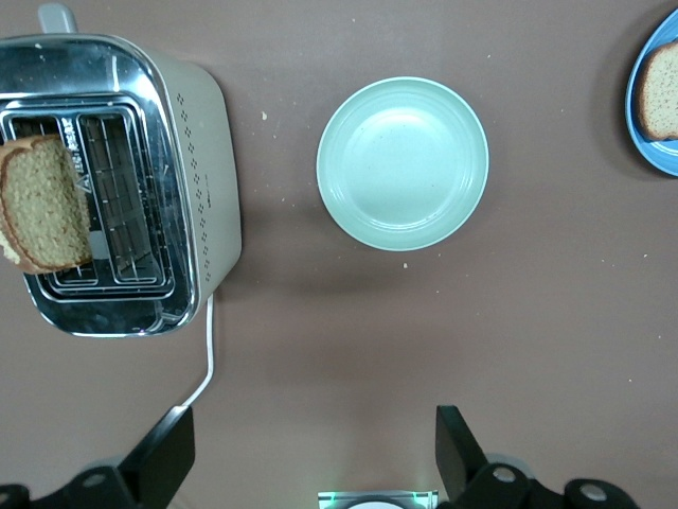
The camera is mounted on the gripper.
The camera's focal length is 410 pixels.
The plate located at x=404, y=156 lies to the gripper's right.
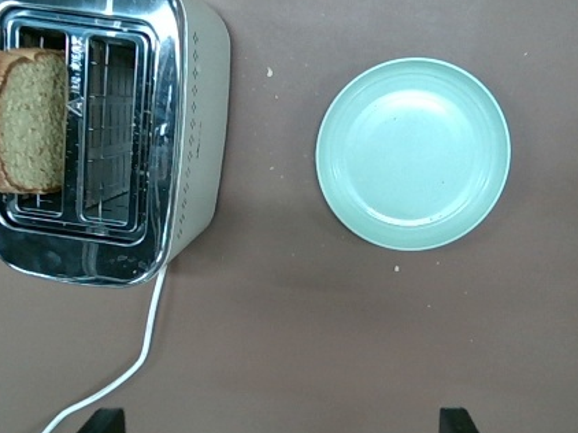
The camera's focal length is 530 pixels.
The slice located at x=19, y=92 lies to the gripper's left.
